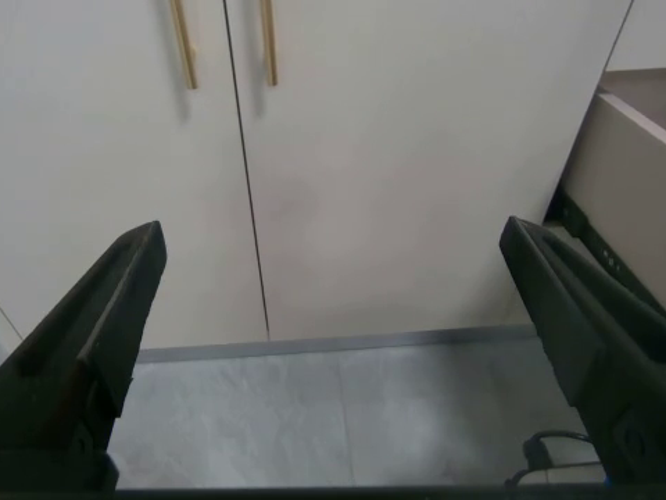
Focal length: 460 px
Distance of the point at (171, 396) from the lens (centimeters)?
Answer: 78.7cm
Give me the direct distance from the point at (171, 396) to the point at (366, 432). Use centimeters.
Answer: 35.0cm
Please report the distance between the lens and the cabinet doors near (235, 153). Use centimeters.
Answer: 51.3cm
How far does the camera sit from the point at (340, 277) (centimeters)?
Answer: 67.2cm
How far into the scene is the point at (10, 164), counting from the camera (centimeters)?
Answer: 47.9cm
